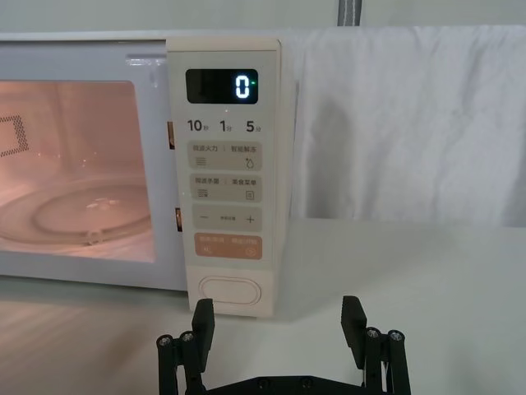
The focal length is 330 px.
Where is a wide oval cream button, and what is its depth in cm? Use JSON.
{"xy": [232, 290], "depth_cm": 29.6}
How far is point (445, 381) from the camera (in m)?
0.260
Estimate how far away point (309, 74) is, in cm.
54.6
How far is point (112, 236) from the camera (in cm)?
37.7
